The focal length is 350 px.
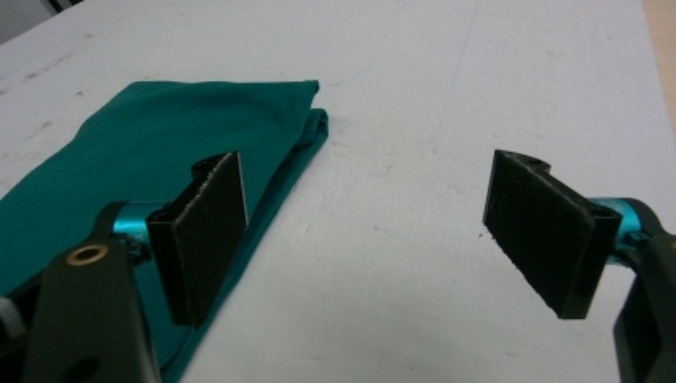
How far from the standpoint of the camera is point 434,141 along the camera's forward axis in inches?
8.60

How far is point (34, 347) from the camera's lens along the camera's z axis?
0.049 meters

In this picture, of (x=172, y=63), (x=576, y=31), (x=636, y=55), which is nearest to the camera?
(x=636, y=55)

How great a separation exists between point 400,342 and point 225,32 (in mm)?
382

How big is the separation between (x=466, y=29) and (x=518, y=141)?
146 millimetres

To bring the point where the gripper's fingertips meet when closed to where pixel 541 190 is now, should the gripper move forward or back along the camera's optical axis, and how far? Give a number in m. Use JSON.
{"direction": "back", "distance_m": 0.028}

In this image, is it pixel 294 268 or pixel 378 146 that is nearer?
pixel 294 268

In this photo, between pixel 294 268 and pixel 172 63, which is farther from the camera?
pixel 172 63

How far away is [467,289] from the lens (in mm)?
154

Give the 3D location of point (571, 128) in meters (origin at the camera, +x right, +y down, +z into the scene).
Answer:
(0.139, -0.037, 0.204)

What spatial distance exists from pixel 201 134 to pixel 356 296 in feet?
0.560

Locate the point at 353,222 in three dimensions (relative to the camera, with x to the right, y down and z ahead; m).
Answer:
(0.008, 0.017, 0.189)

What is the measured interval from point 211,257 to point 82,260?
28 millimetres

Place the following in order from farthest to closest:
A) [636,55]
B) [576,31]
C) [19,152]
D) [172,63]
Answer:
[172,63] > [19,152] > [576,31] > [636,55]

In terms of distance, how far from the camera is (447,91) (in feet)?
0.815

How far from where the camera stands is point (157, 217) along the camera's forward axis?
74 mm

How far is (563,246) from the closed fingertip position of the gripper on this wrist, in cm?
5.5

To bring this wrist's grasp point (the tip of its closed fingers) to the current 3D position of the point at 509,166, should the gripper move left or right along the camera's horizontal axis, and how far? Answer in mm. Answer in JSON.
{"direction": "right", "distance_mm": 39}

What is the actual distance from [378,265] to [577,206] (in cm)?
10.6

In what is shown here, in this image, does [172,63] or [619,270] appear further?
[172,63]

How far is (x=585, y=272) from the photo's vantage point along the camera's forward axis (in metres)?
0.075

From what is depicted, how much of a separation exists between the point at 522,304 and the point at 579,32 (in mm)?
237

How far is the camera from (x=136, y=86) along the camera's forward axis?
0.320 metres

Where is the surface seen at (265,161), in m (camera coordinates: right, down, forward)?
(-0.045, -0.018, 0.219)

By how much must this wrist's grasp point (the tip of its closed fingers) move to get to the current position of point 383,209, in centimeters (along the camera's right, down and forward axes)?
(1.6, 0.4, 7.9)

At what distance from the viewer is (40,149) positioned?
0.301 metres

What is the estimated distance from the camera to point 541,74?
242 mm
